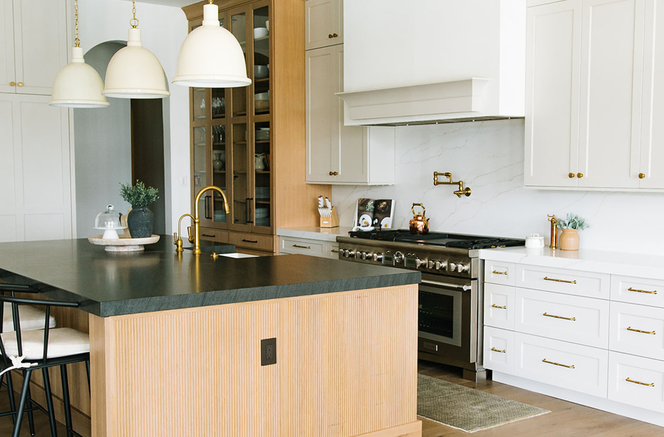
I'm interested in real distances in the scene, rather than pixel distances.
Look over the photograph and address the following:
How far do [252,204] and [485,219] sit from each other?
6.83ft

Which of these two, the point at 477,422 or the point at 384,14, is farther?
the point at 384,14

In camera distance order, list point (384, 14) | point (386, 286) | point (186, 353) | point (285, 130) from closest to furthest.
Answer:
point (186, 353)
point (386, 286)
point (384, 14)
point (285, 130)

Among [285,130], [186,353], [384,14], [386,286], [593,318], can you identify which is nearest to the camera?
[186,353]

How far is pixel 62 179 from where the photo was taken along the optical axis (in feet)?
20.7

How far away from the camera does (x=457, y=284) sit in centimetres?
471

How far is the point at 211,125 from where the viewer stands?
6.94 metres

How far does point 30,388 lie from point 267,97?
120 inches

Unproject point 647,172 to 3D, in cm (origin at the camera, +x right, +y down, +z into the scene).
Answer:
(166, -24, 403)

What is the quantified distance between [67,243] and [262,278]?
2120 mm

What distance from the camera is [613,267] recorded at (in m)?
3.93

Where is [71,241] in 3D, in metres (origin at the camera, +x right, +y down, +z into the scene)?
(-1.69, 0.15, 4.96)

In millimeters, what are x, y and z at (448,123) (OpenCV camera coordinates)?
(842, -685, 5548)

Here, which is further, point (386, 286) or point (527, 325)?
point (527, 325)

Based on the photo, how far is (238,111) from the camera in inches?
260

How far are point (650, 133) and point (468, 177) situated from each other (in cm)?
158

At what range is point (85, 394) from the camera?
11.4ft

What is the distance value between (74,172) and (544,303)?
443cm

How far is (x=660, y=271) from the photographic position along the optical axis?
3.72 m

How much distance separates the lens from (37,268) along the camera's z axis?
11.6ft

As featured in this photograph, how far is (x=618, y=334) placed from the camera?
155 inches

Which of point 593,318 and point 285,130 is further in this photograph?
point 285,130

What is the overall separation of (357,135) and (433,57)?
1142 mm
